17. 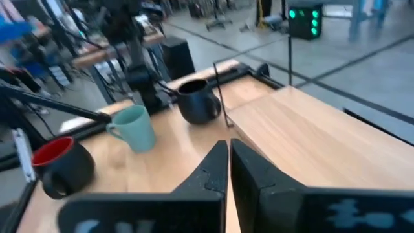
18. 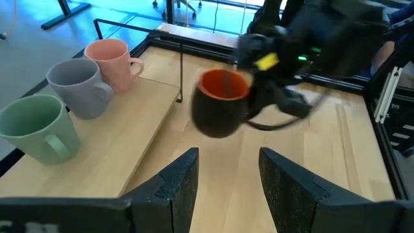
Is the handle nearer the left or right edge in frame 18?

left

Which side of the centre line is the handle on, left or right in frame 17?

left

